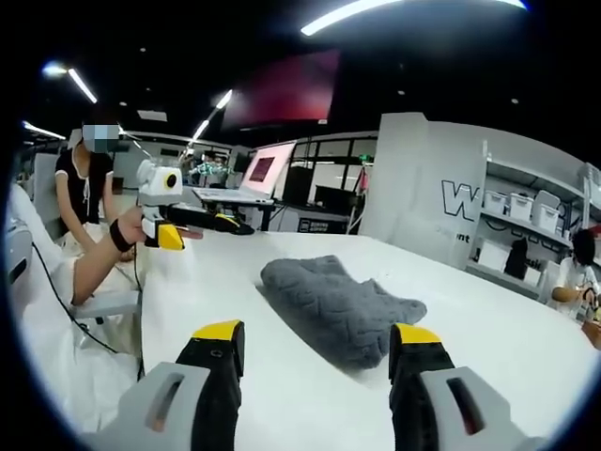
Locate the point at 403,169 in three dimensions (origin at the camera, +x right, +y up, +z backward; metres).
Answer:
(1.319, 0.929, -2.539)

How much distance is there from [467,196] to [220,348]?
9.544 ft

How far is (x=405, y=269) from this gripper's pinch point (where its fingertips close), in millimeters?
493

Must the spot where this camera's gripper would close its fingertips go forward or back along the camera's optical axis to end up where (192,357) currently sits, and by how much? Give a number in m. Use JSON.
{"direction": "back", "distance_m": 0.065}

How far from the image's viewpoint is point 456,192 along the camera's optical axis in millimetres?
2101

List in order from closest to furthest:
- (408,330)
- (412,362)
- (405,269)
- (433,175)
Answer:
(412,362)
(408,330)
(405,269)
(433,175)

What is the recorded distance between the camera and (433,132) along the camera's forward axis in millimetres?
2228

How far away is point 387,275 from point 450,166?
103.08 inches

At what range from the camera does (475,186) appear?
6.269ft

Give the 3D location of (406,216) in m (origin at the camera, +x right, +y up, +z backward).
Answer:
(1.319, 0.245, -2.551)

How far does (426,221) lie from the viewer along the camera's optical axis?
93.71 inches

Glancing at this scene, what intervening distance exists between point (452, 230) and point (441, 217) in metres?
0.230

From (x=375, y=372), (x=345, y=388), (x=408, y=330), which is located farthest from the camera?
(x=375, y=372)

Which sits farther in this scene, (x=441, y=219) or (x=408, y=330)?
(x=441, y=219)

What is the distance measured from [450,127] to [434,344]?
3.231 metres

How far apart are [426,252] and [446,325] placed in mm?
2507

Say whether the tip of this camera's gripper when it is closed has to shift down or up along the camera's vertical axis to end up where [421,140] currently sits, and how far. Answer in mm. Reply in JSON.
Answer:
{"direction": "up", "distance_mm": 1424}

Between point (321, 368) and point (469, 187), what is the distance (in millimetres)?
2874

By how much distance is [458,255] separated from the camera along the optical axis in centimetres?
208.3

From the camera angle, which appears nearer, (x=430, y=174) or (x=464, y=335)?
(x=464, y=335)

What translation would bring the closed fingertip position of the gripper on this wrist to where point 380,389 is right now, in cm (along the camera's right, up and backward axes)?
(5.3, -8.9, -0.6)

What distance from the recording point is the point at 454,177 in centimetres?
211.1

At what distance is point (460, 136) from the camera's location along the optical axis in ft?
6.480

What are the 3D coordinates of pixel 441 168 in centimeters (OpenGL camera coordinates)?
(180.0, 90.6, -221.3)

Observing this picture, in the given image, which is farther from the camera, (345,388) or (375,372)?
(375,372)

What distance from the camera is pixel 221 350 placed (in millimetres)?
73

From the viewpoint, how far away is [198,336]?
78 millimetres
